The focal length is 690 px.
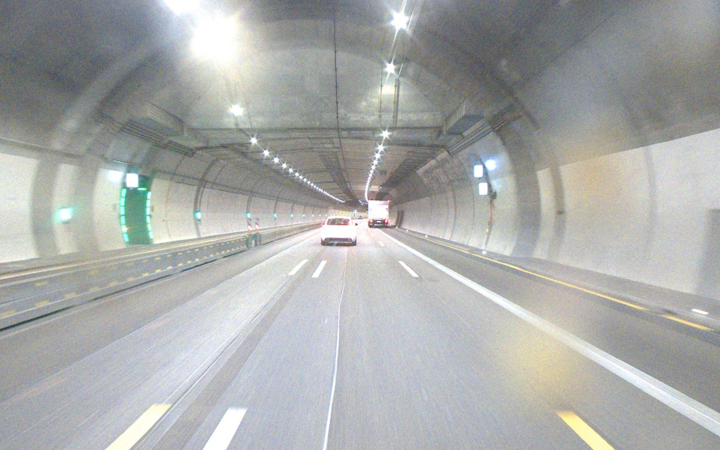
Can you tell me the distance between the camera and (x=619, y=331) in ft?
31.2

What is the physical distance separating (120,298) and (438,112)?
67.0ft

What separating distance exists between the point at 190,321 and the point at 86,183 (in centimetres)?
1692

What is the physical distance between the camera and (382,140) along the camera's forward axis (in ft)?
116

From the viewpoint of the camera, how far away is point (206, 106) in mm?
29713

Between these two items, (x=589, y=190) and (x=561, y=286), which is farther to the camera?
(x=589, y=190)

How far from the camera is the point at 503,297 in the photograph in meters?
13.2

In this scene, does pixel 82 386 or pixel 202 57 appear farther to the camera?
pixel 202 57

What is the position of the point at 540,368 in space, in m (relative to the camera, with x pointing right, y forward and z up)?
(1.86, 7.05, -1.41)

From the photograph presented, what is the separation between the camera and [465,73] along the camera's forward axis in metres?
24.4

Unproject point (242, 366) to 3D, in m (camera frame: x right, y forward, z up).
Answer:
(-1.19, 6.96, -1.37)

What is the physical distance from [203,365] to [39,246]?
16841 millimetres

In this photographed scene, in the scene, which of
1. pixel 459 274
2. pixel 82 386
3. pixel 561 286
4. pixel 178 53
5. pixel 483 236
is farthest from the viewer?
pixel 483 236

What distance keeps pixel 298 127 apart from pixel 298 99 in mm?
1927

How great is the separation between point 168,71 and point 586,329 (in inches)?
770

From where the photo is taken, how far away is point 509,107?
23.5m

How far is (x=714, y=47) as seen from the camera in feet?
37.8

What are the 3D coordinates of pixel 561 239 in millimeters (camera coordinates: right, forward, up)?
(6494, 22018, -460)

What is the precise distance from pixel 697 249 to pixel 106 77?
698 inches

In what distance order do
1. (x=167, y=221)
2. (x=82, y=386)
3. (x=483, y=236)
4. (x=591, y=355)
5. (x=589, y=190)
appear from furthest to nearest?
(x=167, y=221) → (x=483, y=236) → (x=589, y=190) → (x=591, y=355) → (x=82, y=386)

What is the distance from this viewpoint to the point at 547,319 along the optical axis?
34.3 ft

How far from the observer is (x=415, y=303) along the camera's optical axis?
12.3m

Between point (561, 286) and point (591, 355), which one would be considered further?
point (561, 286)
